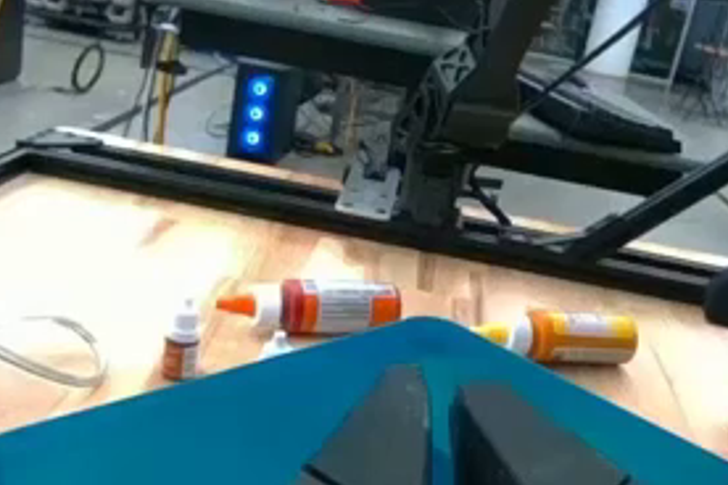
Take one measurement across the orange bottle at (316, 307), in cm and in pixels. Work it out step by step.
Real span ≈ 13.2 cm
Edge pixels: (217, 307), (399, 307)
Span in pixels = 399 - 217 = 182 px
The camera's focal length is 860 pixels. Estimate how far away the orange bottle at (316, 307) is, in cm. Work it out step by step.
Distance from the camera = focal length · real span / span in pixels = 860 · 13.2 / 182 = 62.4 cm
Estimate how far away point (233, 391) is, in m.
0.38
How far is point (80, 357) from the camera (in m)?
0.55
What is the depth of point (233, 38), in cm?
108.8
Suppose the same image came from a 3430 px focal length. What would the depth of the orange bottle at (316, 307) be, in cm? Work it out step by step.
Distance from the camera = focal length · real span / span in pixels = 3430 · 13.2 / 182 = 248.8 cm
